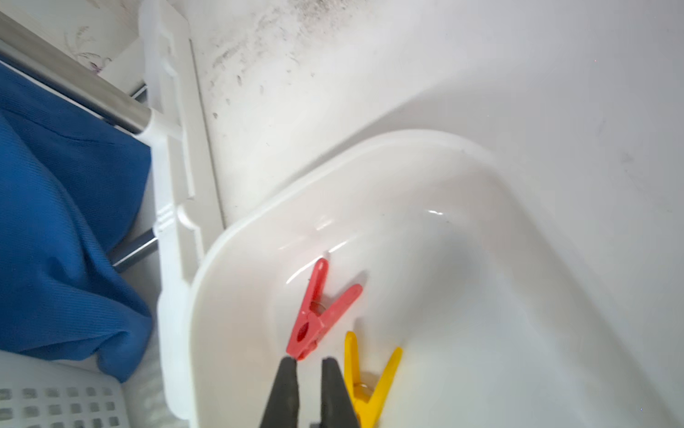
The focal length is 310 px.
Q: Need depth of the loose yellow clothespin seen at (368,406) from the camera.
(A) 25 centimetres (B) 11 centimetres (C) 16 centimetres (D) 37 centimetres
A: (C)
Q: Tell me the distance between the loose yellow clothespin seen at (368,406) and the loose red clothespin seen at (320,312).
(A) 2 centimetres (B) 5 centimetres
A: (B)
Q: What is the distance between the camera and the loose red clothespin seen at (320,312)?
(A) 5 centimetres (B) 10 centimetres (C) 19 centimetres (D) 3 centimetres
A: (C)
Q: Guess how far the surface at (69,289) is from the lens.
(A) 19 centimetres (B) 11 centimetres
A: (A)
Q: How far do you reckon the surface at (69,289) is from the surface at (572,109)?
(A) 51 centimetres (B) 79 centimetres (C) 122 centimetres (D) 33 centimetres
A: (D)
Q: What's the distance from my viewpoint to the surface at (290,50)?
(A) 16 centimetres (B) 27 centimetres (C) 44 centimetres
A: (B)
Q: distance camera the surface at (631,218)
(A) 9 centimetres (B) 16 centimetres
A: (B)
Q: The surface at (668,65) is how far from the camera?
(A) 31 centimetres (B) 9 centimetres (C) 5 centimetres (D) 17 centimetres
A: (D)
